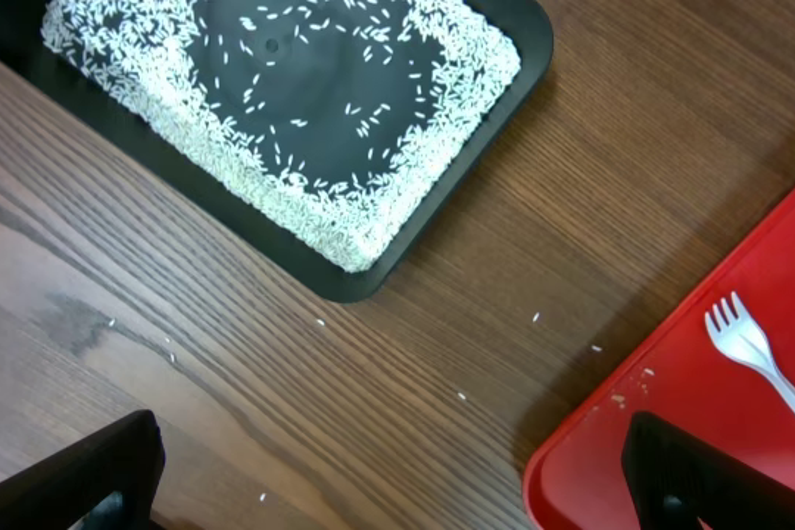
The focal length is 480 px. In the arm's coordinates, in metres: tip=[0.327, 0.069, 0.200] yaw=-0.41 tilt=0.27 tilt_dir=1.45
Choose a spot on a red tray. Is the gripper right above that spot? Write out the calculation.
Red tray: at (750, 440)
Going straight down, the gripper lands at: (422, 255)
Error right in the picture: about 0.216 m
Error up in the picture: about -0.118 m
Picture right, in the arm's axes = (cos(yaw), sin(yaw)) = (cos(-0.41), sin(-0.41)) = (0.917, -0.399)
Picture up, in the arm's axes = (-sin(yaw), cos(yaw)) = (0.399, 0.917)
Move = error right * picture right + error up * picture up = 0.216 * (0.917, -0.399) + (-0.118) * (0.399, 0.917) = (0.151, -0.194) m
Target = tip + move = (0.327, 0.069) + (0.151, -0.194) = (0.478, -0.125) m
Length of the move = sqrt(0.151^2 + (-0.194)^2) = 0.246 m
Lined up (within 0.02 m)? 0.246 >= 0.02, so no
